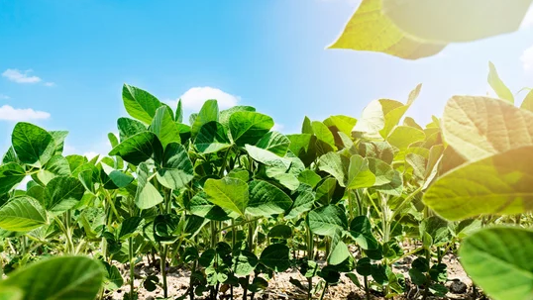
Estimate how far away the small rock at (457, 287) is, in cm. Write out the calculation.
Edges: (448, 286), (467, 286)
True size ~ 8.3 cm
Apparent size = 467 - 448 = 19 px
Focal length ~ 450 px
Depth = focal length * true size / apparent size = 450 * 8.3 / 19 = 196.6 cm
